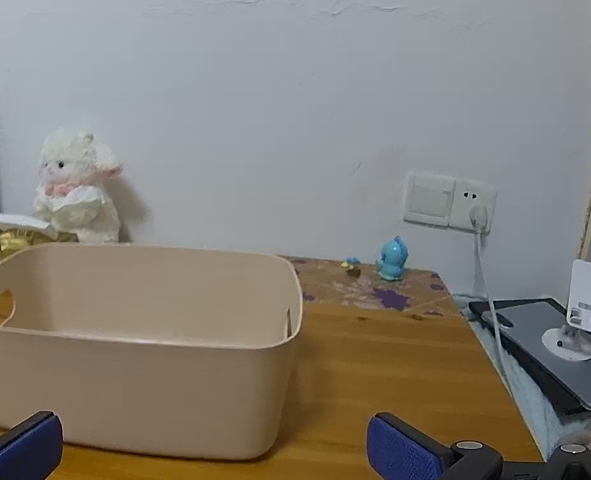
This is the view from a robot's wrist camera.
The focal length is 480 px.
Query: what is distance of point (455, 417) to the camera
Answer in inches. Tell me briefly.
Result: Measured from the camera, point (455, 417) is 17.4 in away.
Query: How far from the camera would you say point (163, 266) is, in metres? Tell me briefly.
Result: Relative to the camera, point (163, 266) sits at a depth of 0.494 m.
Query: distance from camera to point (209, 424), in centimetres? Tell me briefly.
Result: The distance from the camera to point (209, 424) is 32.8 cm.
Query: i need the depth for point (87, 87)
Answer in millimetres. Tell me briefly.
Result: From the viewpoint of this photo, point (87, 87) is 775 mm away.
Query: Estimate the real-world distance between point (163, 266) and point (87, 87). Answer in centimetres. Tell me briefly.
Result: Between point (163, 266) and point (87, 87), the distance is 47.7 cm.
